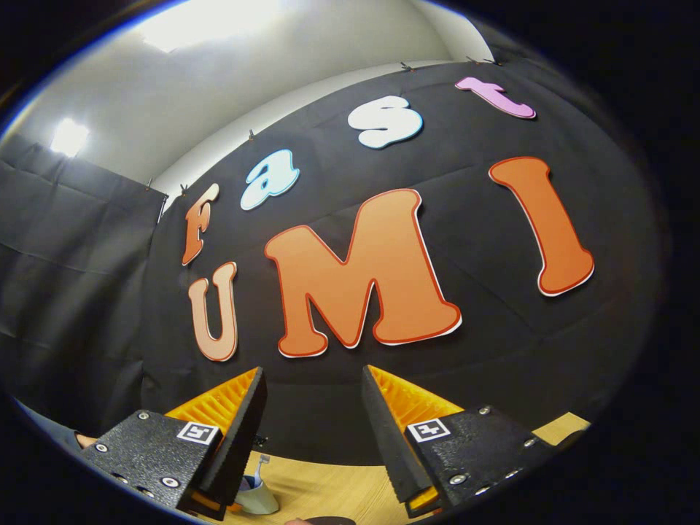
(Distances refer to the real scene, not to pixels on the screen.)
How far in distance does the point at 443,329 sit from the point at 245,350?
0.448 meters

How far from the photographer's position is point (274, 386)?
43.0cm

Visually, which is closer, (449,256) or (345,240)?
(449,256)

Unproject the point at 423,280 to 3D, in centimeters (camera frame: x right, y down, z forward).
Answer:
(12.4, 3.3, 37.4)

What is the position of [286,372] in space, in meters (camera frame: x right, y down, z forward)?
(-0.125, 0.265, 0.426)

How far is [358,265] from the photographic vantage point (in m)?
0.426

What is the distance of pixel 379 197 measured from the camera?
463mm

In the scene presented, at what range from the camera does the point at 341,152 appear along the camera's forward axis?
0.583 metres

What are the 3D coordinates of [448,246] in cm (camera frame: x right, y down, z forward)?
(17.5, -3.3, 38.1)

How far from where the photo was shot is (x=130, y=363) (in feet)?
1.716

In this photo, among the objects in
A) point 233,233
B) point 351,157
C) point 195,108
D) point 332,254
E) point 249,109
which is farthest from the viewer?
point 249,109

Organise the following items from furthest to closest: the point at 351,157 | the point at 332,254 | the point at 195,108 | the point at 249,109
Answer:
1. the point at 249,109
2. the point at 195,108
3. the point at 351,157
4. the point at 332,254

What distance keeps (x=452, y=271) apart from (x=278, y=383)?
0.436 meters

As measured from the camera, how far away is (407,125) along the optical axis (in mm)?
528

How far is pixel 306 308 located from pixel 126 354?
0.872 metres

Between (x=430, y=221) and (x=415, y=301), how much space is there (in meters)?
0.168

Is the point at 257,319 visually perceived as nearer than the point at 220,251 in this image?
Yes

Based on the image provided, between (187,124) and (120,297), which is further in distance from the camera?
(187,124)

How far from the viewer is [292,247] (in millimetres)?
493

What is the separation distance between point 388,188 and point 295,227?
0.754 feet

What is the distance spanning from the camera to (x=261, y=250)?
1.783 feet

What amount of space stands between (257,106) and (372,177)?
2617mm

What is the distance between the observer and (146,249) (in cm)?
78.6
